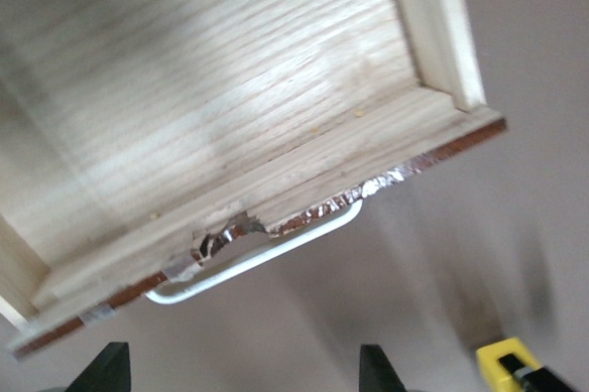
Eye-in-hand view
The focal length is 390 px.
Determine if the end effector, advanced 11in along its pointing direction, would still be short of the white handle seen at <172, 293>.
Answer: No
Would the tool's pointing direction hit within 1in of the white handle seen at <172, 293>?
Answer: No
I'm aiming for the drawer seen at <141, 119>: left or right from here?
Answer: Left
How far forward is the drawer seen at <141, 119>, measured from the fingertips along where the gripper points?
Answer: Approximately 155mm
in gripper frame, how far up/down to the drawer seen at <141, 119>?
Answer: 126mm up
